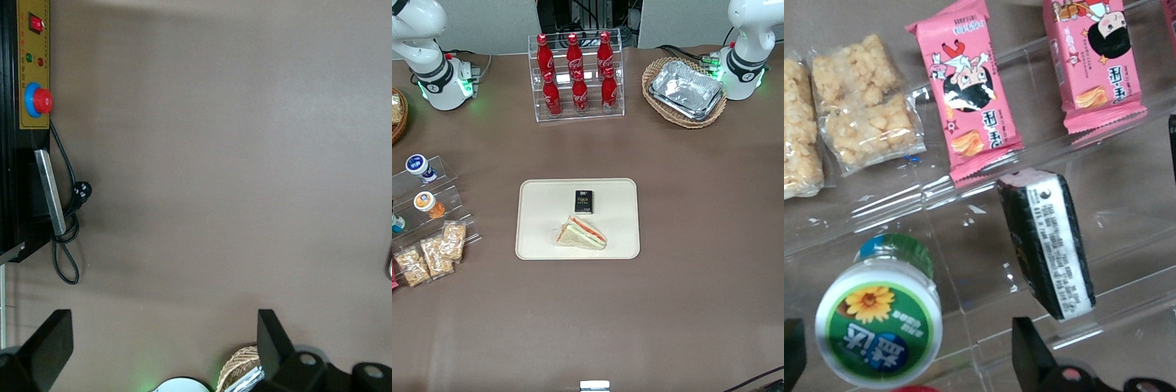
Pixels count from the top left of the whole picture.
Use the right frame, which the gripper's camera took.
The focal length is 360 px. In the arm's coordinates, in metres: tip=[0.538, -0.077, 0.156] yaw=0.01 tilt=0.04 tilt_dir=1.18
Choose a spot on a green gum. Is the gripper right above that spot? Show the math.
Green gum: at (877, 325)
Spot straight below the gripper: (911, 321)
Error right in the image ≈ -0.014 m
Error up in the image ≈ 0.001 m
Image right, in the arm's axes = (cos(yaw), sin(yaw)) = (cos(0.01), sin(0.01)) = (1.000, 0.010)
Image up, in the arm's axes = (-sin(yaw), cos(yaw)) = (-0.010, 1.000)
Move = error right × image right + error up × image up = -0.014 × (1.000, 0.010) + 0.001 × (-0.010, 1.000) = (-0.014, 0.001) m
Target = tip + move = (0.538, -0.077) + (-0.014, 0.001) = (0.524, -0.076) m
Length of the move = √((-0.014)² + 0.001²) = 0.014 m
Lined up (within 0.02 m)? 0.014 < 0.02, so yes
